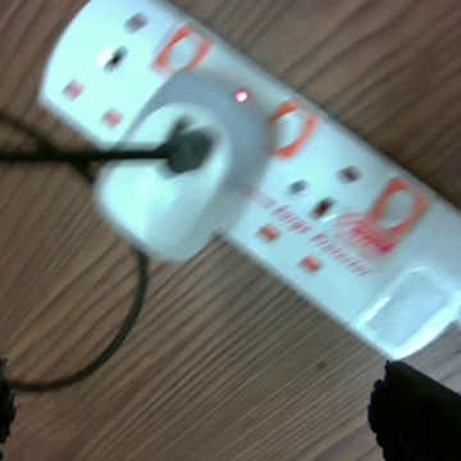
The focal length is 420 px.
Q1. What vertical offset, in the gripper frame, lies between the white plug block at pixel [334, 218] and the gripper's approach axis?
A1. up by 0.4cm

